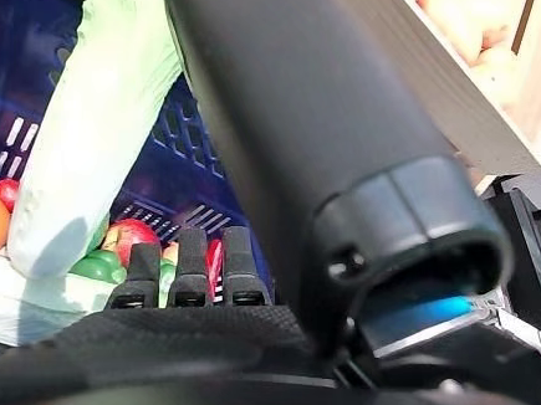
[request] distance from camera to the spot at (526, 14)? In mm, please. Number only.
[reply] 505
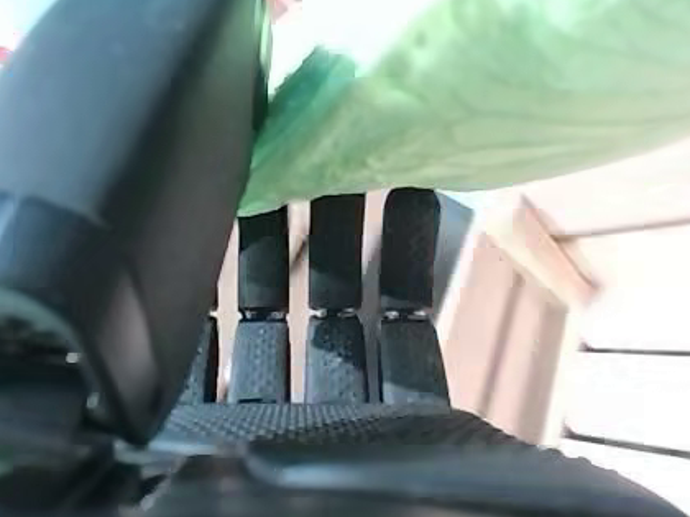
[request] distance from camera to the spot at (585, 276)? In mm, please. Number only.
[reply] 448
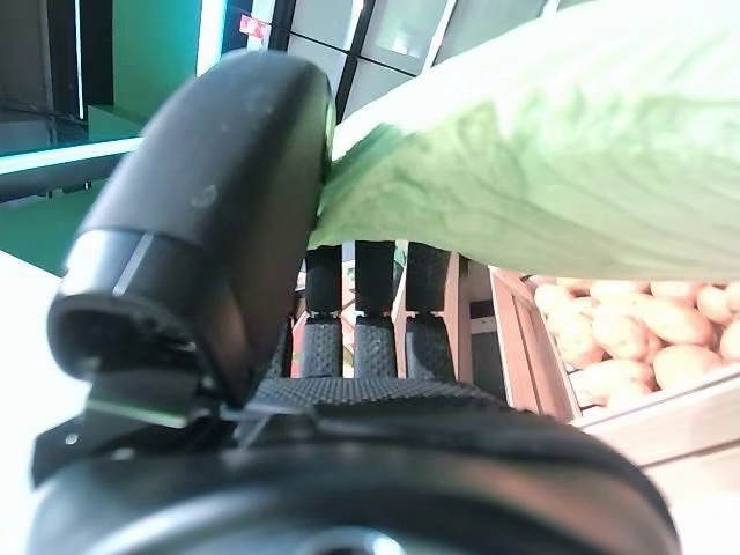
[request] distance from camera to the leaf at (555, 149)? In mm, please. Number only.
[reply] 86
